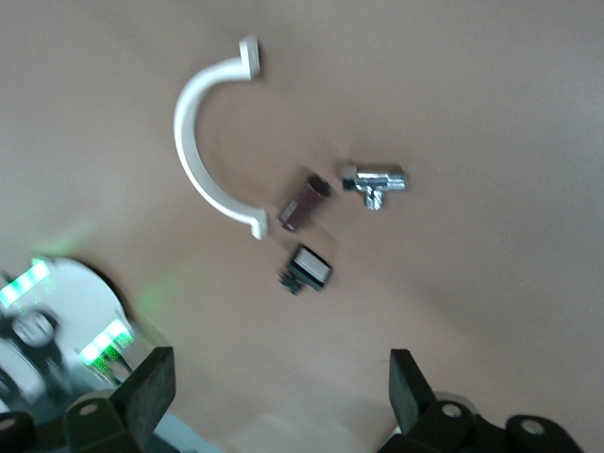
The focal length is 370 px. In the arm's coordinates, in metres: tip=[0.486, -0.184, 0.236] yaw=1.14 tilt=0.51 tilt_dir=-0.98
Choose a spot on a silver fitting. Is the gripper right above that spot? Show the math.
Silver fitting: pixel (370, 181)
Spot straight below the gripper: (357, 183)
Offset right in the image ~ 0.013 m
Offset up in the image ~ 0.004 m
Image right, in the arm's axes = (cos(yaw), sin(yaw)) = (cos(1.14), sin(1.14)) = (0.418, 0.909)
Image up, in the arm's axes = (-sin(yaw), cos(yaw)) = (-0.909, 0.418)
Move = offset right * image right + offset up * image up = 0.013 * (0.418, 0.909) + 0.004 * (-0.909, 0.418) = (0.002, 0.013) m
Goal = tip + move = (0.486, -0.184) + (0.002, 0.013) = (0.488, -0.171) m
Length of the move = sqrt(0.002**2 + 0.013**2) = 0.013 m
Lined up (within 0.02 m)? 0.013 < 0.02, so yes
